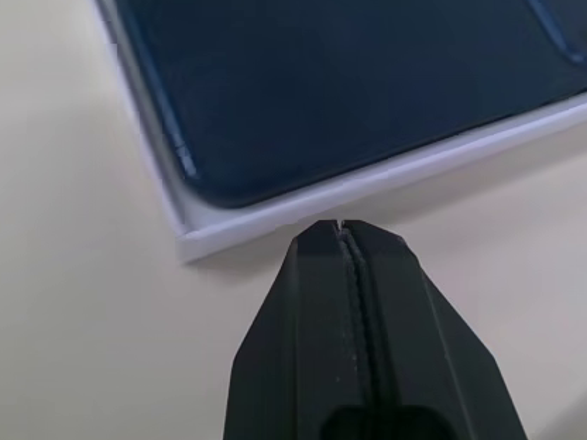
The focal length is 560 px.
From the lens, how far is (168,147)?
132mm

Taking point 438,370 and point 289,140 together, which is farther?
point 289,140

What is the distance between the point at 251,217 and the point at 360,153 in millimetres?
31

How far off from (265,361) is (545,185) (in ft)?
0.419

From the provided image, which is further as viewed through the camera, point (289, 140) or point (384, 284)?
point (289, 140)

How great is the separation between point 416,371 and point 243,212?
7.9cm

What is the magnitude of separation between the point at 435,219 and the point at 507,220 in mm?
23

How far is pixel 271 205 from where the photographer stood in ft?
0.444

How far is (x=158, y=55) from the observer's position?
0.450ft

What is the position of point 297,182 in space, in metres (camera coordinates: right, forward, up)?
(0.001, 0.135, 0.009)

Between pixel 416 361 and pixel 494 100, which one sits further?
pixel 494 100

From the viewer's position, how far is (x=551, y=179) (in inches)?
6.50

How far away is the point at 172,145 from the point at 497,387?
9.2cm

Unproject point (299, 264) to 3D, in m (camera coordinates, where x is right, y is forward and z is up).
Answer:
(0.001, 0.076, -0.006)

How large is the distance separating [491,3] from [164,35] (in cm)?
9.7

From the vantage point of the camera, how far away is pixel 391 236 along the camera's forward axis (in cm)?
8.4

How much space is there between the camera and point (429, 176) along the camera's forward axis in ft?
0.504

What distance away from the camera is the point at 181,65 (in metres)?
0.137

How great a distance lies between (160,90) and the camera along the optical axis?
0.440ft

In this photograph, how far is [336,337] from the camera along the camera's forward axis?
0.065 meters

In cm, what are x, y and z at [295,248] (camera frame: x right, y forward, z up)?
(0.0, 8.1, -0.4)
